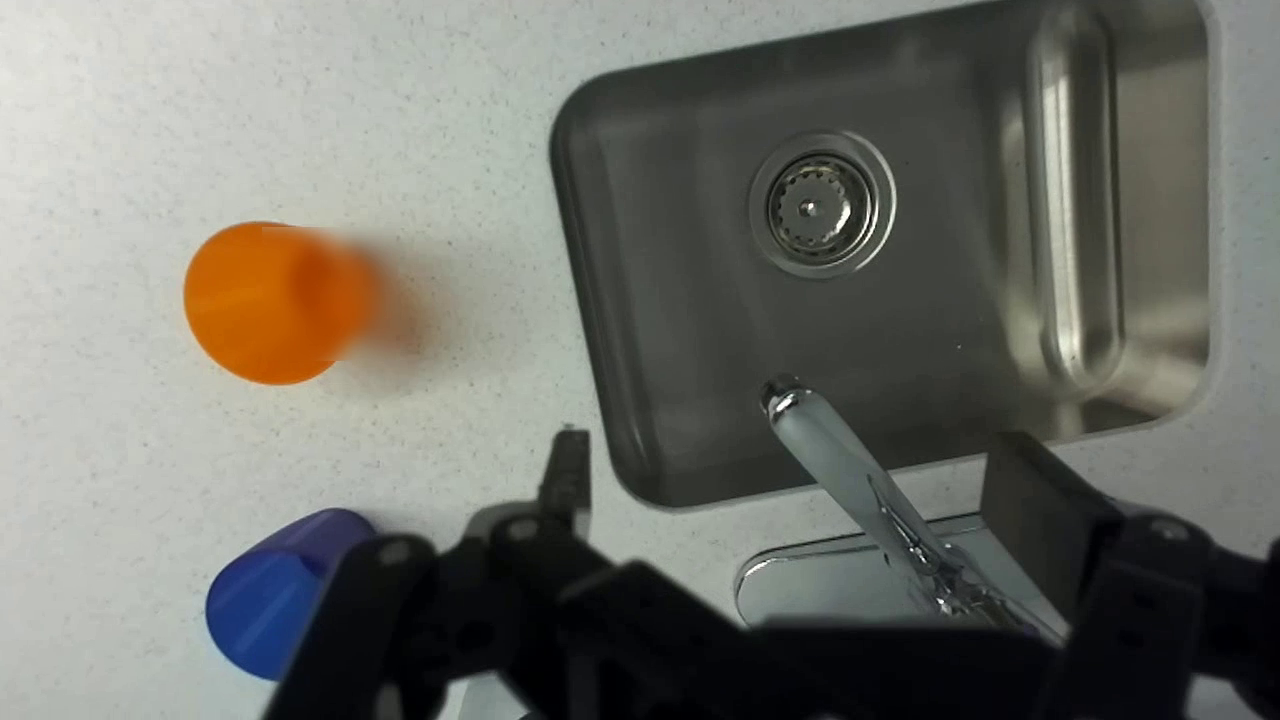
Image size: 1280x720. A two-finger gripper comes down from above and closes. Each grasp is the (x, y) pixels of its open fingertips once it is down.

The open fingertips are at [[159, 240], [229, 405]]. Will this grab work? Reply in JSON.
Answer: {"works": false, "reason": "slips"}

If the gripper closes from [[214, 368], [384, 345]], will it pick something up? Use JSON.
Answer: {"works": true}

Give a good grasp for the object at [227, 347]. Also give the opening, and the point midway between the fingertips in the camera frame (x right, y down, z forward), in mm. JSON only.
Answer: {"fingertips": [[293, 209], [351, 361]], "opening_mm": 90, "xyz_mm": [-182, -43, 417]}

